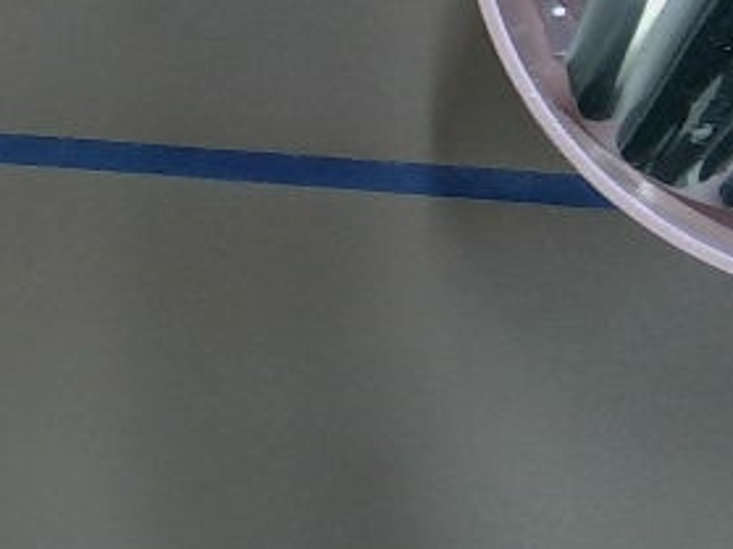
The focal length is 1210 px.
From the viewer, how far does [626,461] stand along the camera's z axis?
391 mm

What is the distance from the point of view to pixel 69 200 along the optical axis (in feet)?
1.29

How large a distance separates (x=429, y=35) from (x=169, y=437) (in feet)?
0.51

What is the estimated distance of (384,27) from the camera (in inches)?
15.03

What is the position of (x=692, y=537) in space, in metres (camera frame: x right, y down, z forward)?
(0.100, 0.080, 0.392)

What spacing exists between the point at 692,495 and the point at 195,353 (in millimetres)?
161

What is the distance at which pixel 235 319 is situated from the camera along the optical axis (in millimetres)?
393

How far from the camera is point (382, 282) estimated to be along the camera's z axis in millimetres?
390

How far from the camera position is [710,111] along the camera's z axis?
1.025 ft

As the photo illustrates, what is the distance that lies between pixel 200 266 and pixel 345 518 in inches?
3.63

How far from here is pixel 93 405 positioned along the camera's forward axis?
39.8 cm

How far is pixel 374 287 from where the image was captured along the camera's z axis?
390 mm

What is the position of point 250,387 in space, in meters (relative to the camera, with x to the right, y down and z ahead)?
(-0.037, 0.036, 0.395)

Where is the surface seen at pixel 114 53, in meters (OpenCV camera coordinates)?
(-0.082, -0.072, 0.387)

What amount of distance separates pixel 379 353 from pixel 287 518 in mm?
61

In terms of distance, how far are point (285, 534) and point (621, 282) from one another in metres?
0.13

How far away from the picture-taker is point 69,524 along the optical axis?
15.85 inches

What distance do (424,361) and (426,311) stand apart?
0.02 metres
